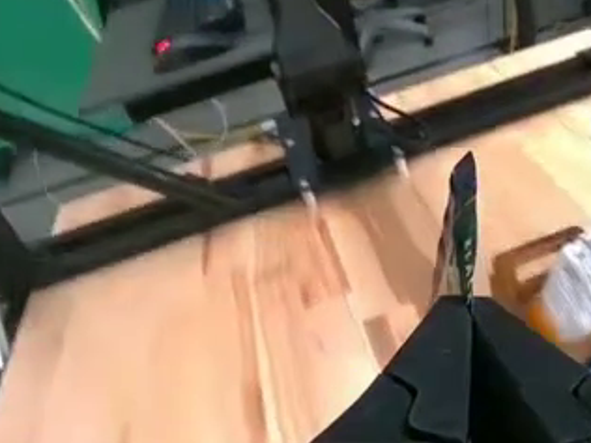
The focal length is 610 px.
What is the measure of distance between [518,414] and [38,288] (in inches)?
27.32

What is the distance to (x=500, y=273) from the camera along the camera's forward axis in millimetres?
406

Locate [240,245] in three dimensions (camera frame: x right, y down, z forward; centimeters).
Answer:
(-5.2, 2.4, 63.8)

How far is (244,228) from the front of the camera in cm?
66.3

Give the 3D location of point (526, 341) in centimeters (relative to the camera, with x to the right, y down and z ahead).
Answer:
(3.2, 1.7, 8.0)

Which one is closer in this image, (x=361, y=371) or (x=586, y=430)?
(x=586, y=430)

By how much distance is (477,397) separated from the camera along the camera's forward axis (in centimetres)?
8.4

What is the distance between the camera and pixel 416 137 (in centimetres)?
68.7

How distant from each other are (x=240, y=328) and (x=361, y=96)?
0.950 ft

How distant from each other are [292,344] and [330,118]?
26.8 centimetres

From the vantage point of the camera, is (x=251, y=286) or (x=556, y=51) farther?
(x=556, y=51)

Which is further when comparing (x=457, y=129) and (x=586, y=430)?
(x=457, y=129)

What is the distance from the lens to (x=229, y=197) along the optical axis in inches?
27.08

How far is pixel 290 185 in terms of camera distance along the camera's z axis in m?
0.685

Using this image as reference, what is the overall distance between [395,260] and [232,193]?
22.9 cm

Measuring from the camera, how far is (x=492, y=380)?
7.9 cm

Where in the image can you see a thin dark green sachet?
[461, 225]

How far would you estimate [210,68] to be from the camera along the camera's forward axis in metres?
0.978
